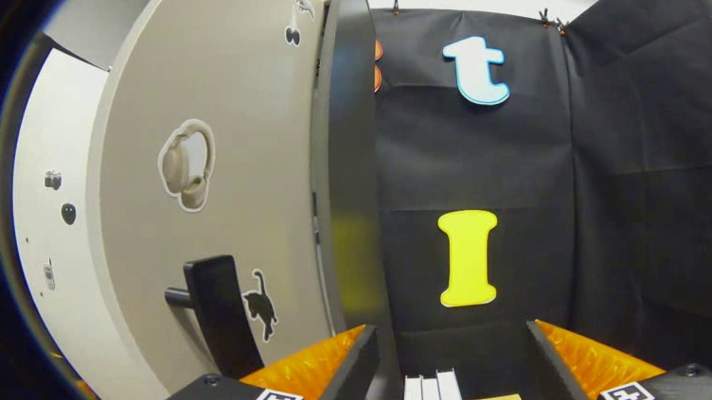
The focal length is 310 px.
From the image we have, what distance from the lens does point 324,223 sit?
31.7 centimetres

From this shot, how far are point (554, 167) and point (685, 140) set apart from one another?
427mm

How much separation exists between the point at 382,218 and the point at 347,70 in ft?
1.503

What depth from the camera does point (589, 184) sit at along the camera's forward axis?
26.59 inches

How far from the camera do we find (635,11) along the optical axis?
38.0 cm

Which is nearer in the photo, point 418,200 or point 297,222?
point 297,222

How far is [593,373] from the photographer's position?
62 mm

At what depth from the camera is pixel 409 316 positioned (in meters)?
0.734

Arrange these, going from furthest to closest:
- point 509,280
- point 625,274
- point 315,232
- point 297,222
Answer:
1. point 509,280
2. point 625,274
3. point 315,232
4. point 297,222

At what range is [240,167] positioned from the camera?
202mm

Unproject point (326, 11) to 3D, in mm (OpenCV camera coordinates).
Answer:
(-65, -295, 351)

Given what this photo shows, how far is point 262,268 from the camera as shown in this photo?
8.43 inches

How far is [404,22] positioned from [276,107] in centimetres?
84.0

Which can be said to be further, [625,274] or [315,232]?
[625,274]

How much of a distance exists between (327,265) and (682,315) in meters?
0.738

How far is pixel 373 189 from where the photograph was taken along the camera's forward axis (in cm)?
57.6

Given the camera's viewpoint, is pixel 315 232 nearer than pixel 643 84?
Yes

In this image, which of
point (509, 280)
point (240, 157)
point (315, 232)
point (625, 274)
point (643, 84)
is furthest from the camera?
point (509, 280)

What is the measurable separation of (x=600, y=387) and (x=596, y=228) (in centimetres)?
83.2

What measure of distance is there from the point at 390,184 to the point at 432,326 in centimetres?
44.5

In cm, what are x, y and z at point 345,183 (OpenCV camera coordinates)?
(-1.4, -2.3, 38.3)

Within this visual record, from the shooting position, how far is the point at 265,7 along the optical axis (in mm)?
208

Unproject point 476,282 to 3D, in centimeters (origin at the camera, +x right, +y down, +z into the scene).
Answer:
(31.1, 25.6, 73.7)
